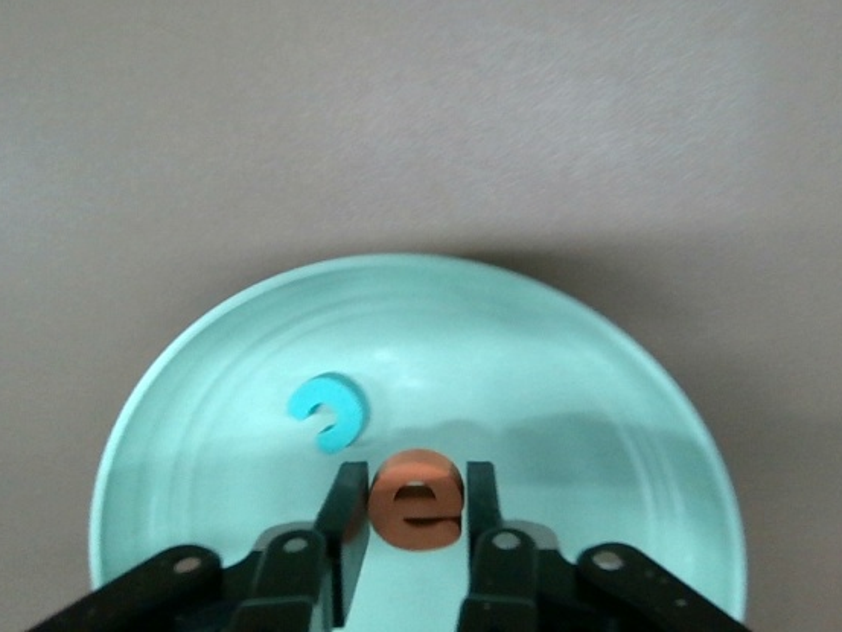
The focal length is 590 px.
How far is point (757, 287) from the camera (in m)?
0.183
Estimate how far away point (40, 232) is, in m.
0.198
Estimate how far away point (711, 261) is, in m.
0.183
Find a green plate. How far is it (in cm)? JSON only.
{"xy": [475, 361], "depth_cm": 18.4}
